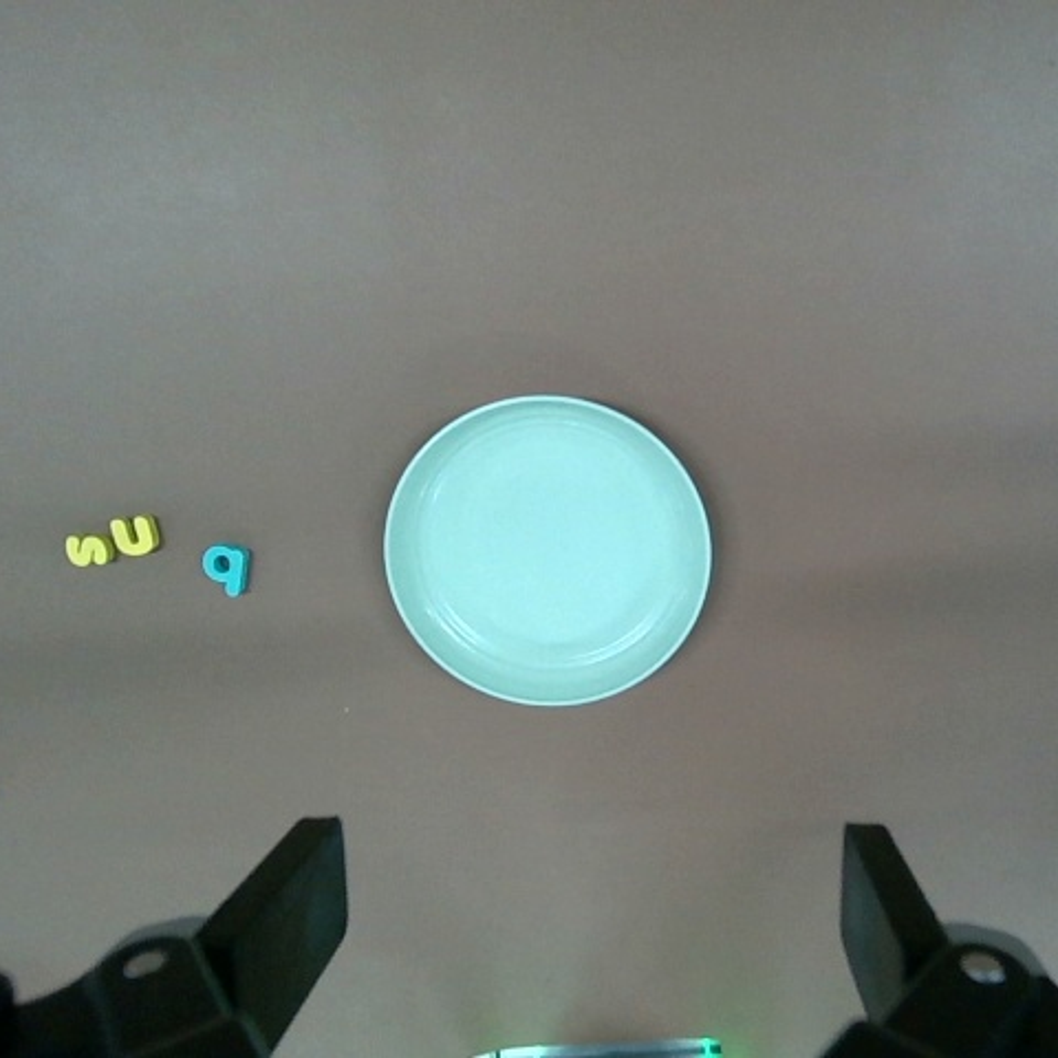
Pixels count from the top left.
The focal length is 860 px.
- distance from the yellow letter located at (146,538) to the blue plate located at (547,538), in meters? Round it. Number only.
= 0.25
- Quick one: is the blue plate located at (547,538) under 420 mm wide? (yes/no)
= Yes.
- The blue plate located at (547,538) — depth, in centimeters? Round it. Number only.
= 54
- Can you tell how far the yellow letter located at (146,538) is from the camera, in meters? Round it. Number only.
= 0.53
